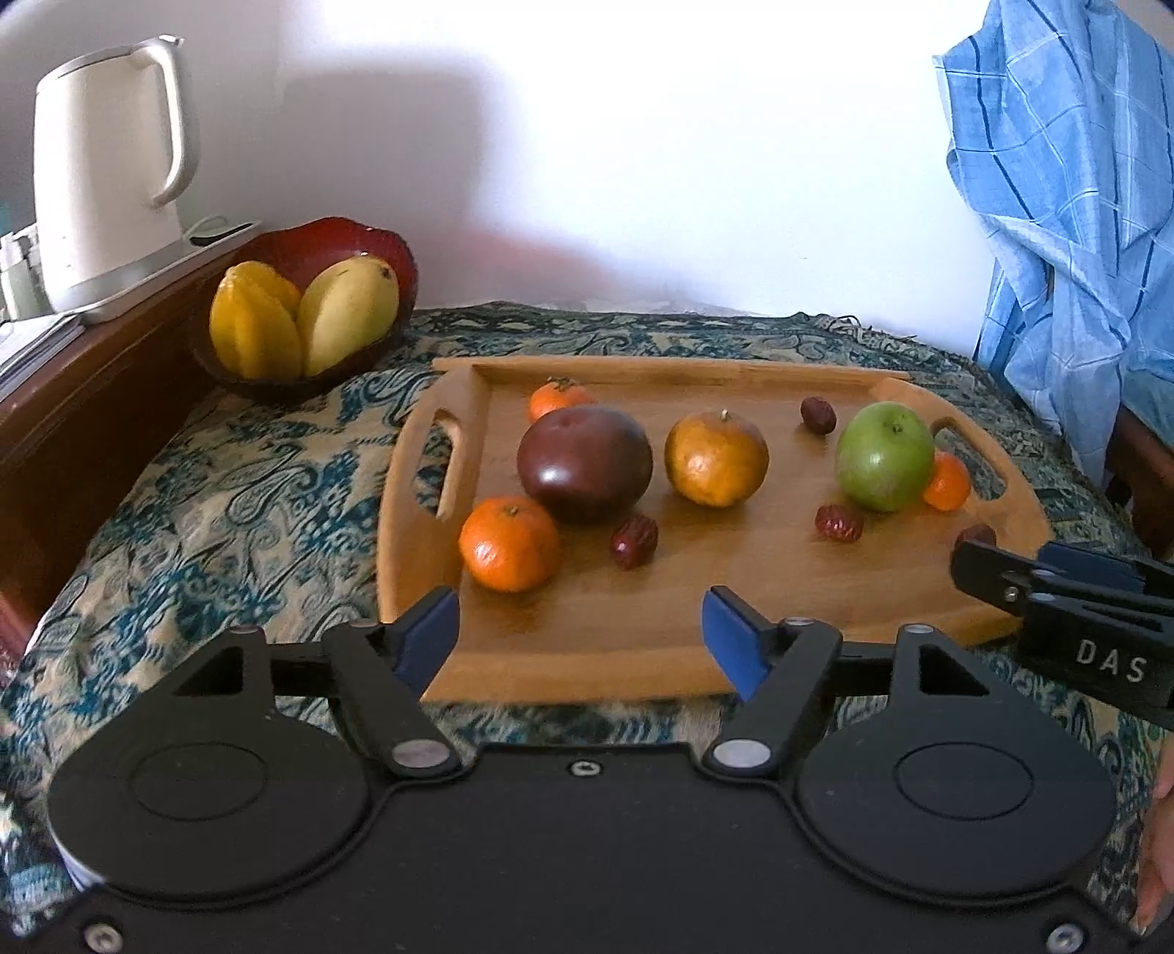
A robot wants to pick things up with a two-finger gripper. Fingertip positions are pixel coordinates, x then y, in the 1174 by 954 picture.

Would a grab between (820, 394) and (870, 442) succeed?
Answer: No

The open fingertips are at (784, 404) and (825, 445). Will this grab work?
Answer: No

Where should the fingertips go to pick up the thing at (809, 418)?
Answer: [[796, 402], [838, 443]]

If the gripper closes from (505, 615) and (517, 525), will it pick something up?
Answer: Yes

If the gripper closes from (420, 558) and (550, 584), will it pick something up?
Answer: No

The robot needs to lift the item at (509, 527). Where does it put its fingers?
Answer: [[454, 575], [575, 564]]

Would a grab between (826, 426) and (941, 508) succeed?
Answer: Yes

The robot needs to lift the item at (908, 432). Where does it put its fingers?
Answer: [[824, 454], [940, 478]]

